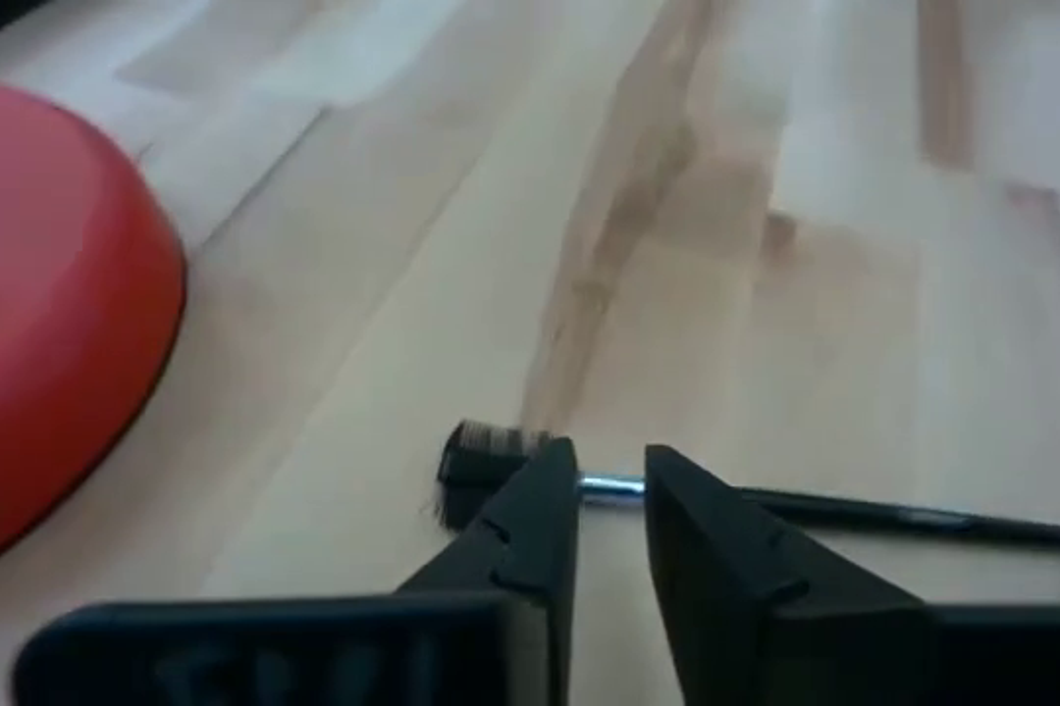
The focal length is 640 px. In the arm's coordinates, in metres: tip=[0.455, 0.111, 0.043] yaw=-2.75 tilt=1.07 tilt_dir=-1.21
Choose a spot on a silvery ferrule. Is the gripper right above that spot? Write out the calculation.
Silvery ferrule: at (609, 489)
Where the gripper would land: (603, 535)
Error right in the image: about 0.002 m
Error up in the image: about 0.009 m
Image right, in the arm's axes = (cos(yaw), sin(yaw)) = (cos(-2.75), sin(-2.75)) = (-0.924, -0.382)
Image up, in the arm's axes = (-sin(yaw), cos(yaw)) = (0.382, -0.924)
Move = error right * image right + error up * image up = 0.002 * (-0.924, -0.382) + 0.009 * (0.382, -0.924) = (0.002, -0.009) m
Goal = tip + move = (0.455, 0.111) + (0.002, -0.009) = (0.457, 0.102) m
Length of the move = sqrt(0.002^2 + (-0.009)^2) = 0.009 m
Lined up (within 0.02 m)? 0.009 < 0.02, so yes
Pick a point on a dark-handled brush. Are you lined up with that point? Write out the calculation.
Dark-handled brush: at (907, 518)
Where the gripper would land: (603, 535)
Error right in the image: about 0.063 m
Error up in the image: about 0.004 m
Image right, in the arm's axes = (cos(yaw), sin(yaw)) = (cos(-2.75), sin(-2.75)) = (-0.924, -0.382)
Image up, in the arm's axes = (-sin(yaw), cos(yaw)) = (0.382, -0.924)
Move = error right * image right + error up * image up = 0.063 * (-0.924, -0.382) + 0.004 * (0.382, -0.924) = (-0.057, -0.028) m
Goal = tip + move = (0.455, 0.111) + (-0.057, -0.028) = (0.398, 0.083) m
Length of the move = sqrt((-0.057)^2 + (-0.028)^2) = 0.064 m
Lined up (within 0.02 m)? 0.064 >= 0.02, so no
